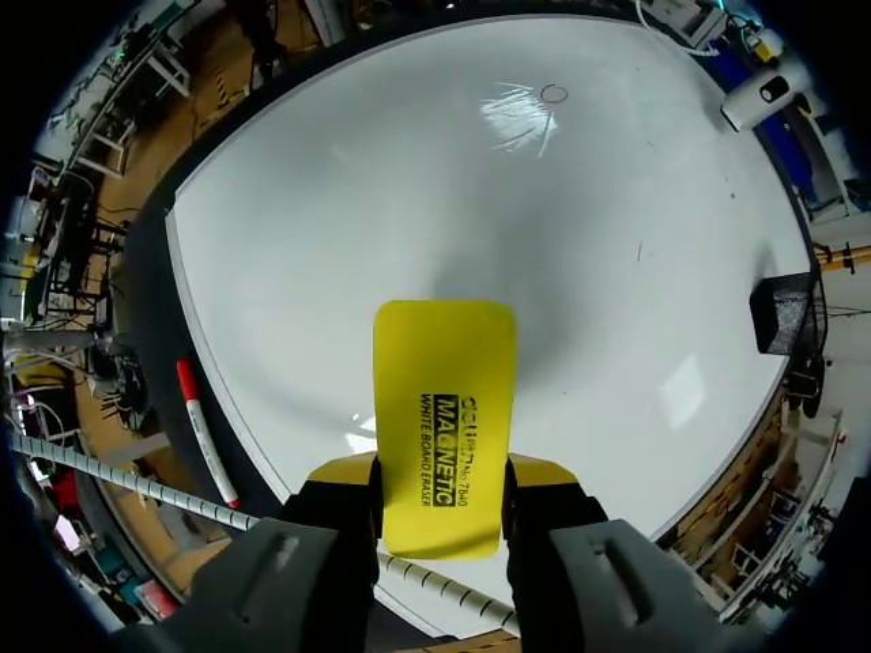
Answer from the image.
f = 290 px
> What's the actual width across the yellow eraser at (445, 354)?
Around 4.7 centimeters
> In this image, which is closer: the yellow eraser at (445, 354) or the marker at (215, 465)?
The yellow eraser
> Not the pixel distance, the real one: how far is the marker at (215, 465) from the yellow eraser at (445, 354)?
Around 24.9 centimeters
